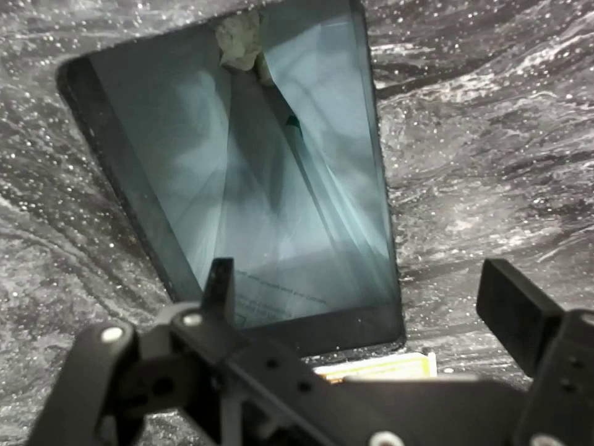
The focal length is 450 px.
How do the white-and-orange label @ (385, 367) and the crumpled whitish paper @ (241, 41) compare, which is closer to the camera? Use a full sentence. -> Looking at the white-and-orange label @ (385, 367) and the crumpled whitish paper @ (241, 41), what sits nearer the lens is the crumpled whitish paper.
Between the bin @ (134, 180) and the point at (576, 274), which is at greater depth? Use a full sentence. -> In this photo, of the bin @ (134, 180) and the point at (576, 274), the more distant one is the point at (576, 274).
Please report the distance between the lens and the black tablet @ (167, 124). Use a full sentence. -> From the lens, the black tablet @ (167, 124) is about 22.5 cm away.
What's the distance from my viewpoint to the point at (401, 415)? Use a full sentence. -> From where the picture was taken, the point at (401, 415) is about 8.6 cm away.
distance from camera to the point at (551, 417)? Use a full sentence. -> The distance from the camera to the point at (551, 417) is 7.7 cm.
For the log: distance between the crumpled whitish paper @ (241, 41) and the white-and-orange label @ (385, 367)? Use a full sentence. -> The distance from the crumpled whitish paper @ (241, 41) to the white-and-orange label @ (385, 367) is 25.0 cm.
